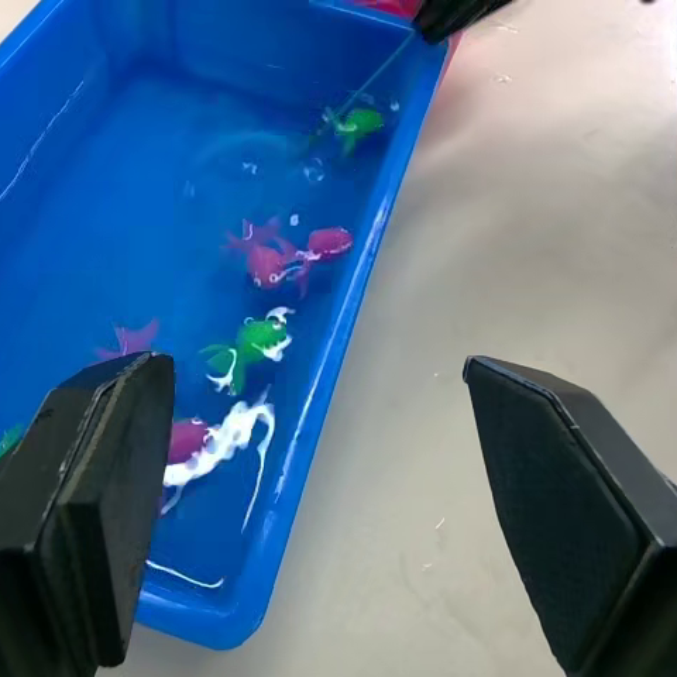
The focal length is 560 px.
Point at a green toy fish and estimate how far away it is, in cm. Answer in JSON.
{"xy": [263, 339], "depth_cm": 24.1}
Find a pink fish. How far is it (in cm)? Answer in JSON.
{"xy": [131, 339], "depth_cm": 24.1}
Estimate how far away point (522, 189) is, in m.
0.336
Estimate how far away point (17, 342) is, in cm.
23.0
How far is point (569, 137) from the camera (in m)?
0.364
